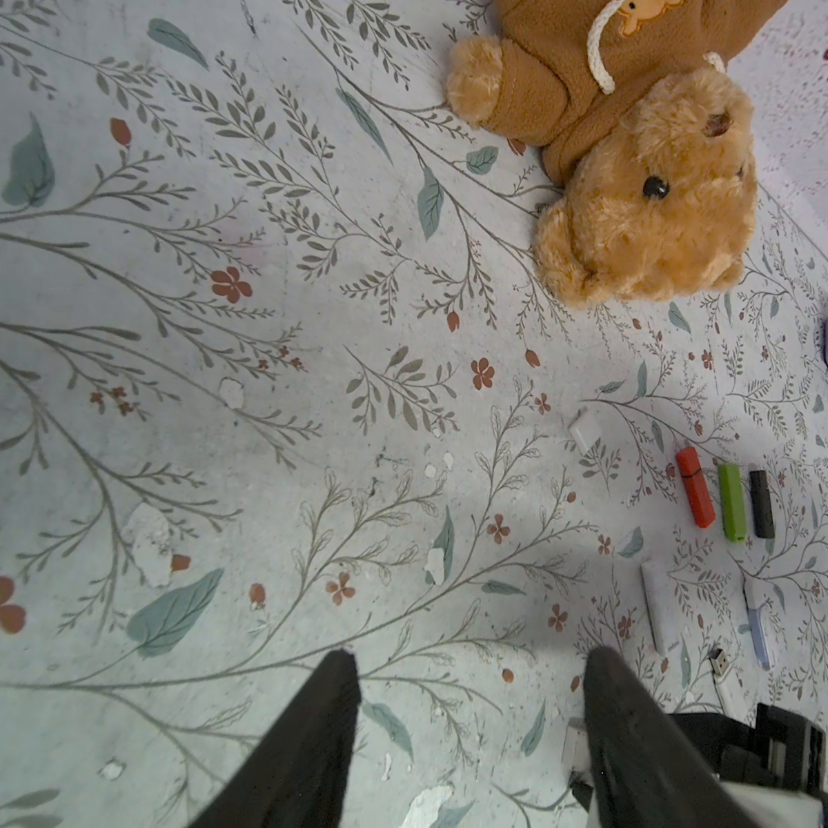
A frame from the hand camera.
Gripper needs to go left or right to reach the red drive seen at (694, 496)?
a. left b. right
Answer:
b.
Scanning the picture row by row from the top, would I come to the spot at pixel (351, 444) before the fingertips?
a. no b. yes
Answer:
b.
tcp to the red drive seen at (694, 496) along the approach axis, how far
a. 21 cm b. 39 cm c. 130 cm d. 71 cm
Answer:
a.
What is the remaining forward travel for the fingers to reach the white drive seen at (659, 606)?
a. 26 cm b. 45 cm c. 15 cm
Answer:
c.
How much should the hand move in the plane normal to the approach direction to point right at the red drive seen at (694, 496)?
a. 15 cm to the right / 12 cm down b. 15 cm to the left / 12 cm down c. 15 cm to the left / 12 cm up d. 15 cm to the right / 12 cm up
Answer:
a.
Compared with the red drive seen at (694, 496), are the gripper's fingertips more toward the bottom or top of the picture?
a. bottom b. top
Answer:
a.
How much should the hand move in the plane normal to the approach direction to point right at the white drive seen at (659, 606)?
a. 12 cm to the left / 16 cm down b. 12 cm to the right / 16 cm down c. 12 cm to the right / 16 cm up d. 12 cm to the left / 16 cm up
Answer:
b.
